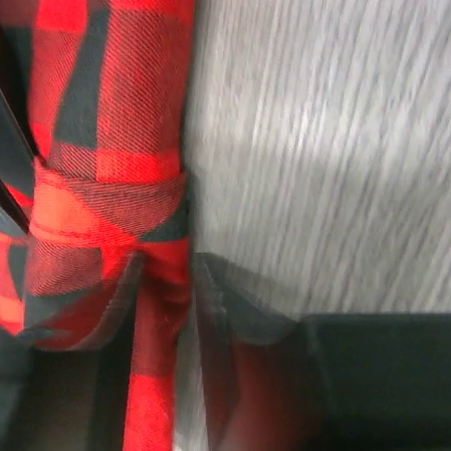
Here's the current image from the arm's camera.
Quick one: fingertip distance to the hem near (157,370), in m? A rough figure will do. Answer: 0.04
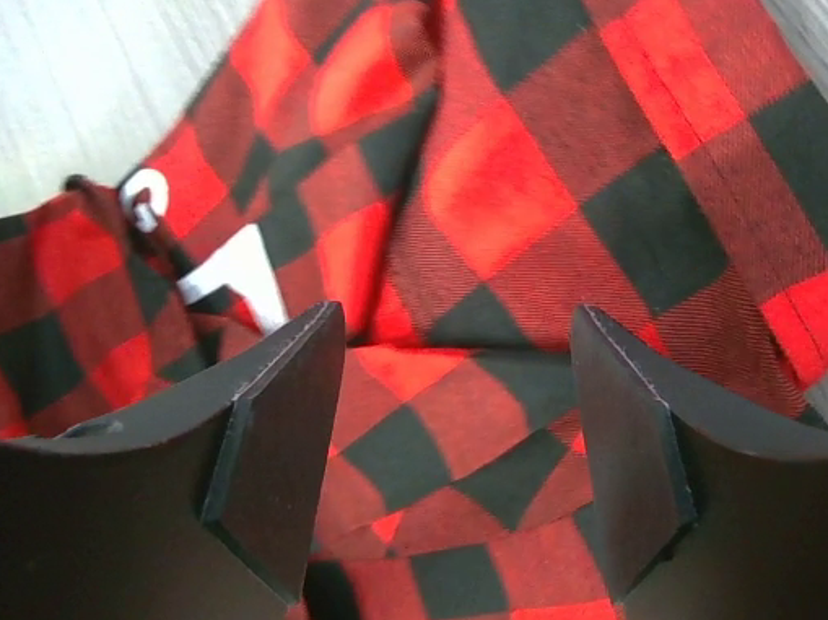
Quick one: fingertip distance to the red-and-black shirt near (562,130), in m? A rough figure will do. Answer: 0.07
